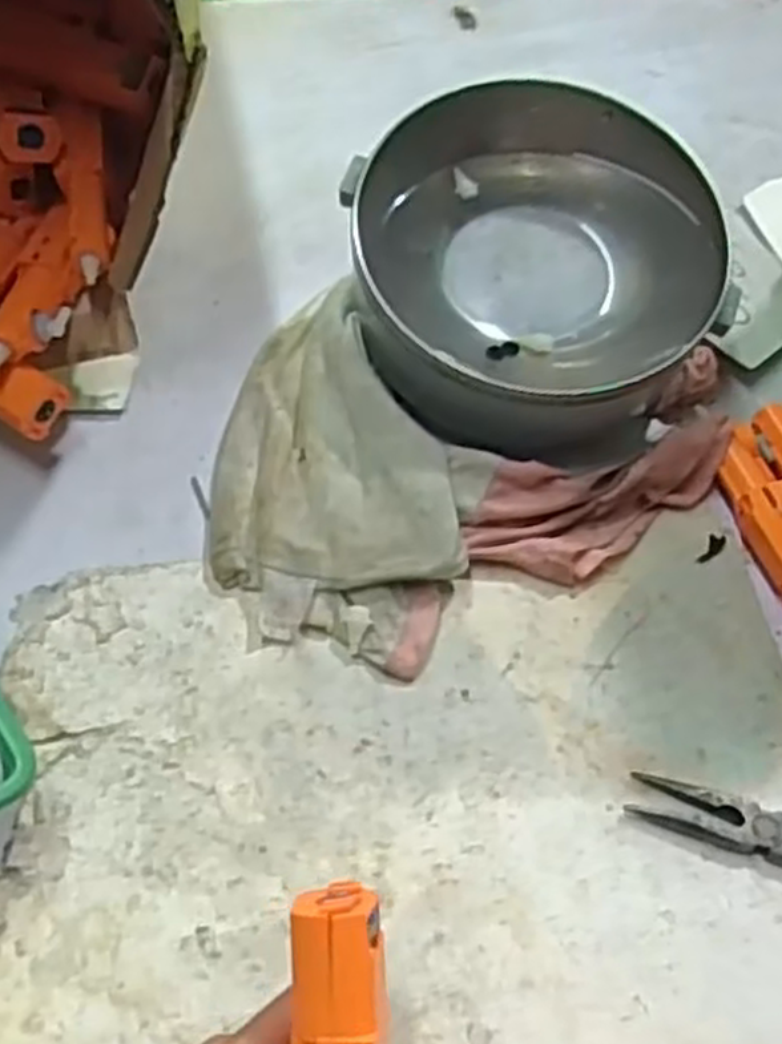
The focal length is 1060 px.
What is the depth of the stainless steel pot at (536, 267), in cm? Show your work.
Edge pixels: (352, 262), (729, 262)
True size ~ 15.4 cm
Size in pixels = 729 - 352 = 377 px
Distance from the camera = focal length * true size / size in pixels = 1060 * 15.4 / 377 = 43.3 cm
